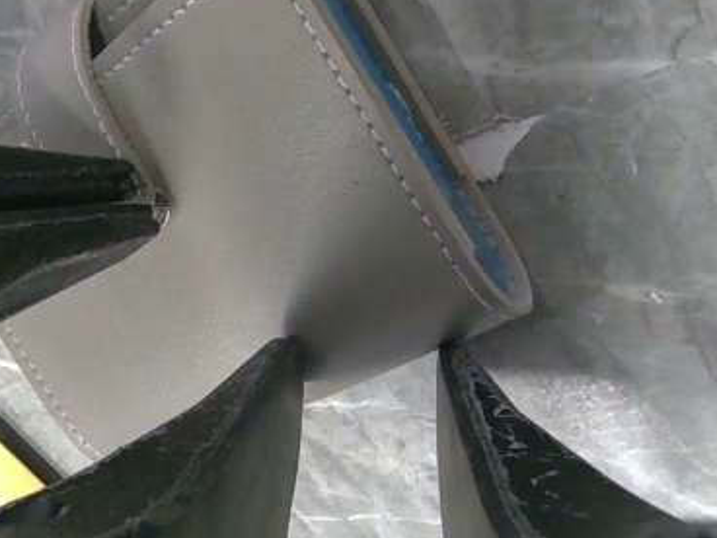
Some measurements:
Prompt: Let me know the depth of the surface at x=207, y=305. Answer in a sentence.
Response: From the viewpoint of this photo, the surface at x=207, y=305 is 154 millimeters away.

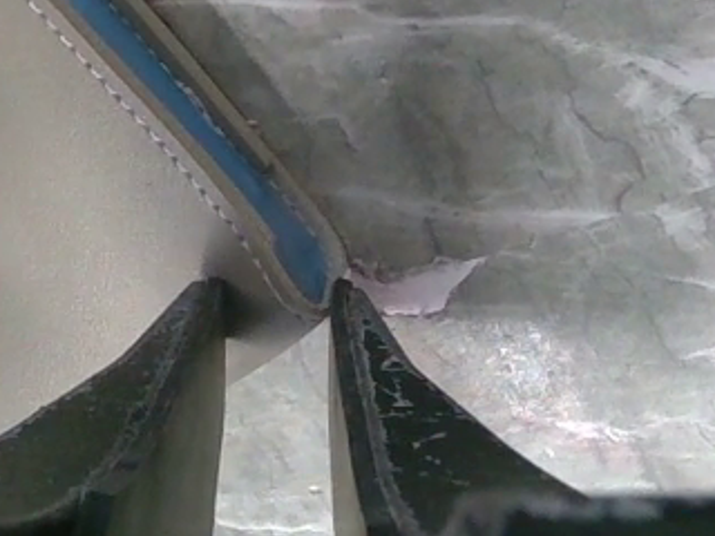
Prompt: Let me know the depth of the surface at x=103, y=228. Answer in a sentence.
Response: From the viewpoint of this photo, the surface at x=103, y=228 is 149 millimeters away.

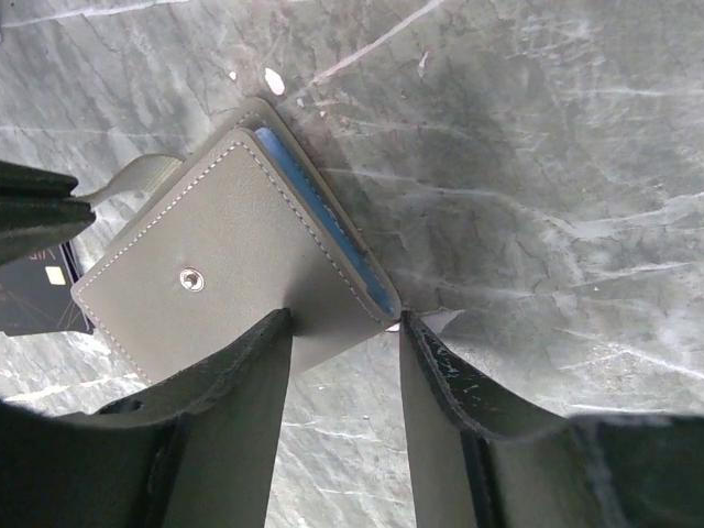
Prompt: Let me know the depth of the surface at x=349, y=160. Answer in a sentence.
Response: From the viewpoint of this photo, the surface at x=349, y=160 is 143 millimeters away.

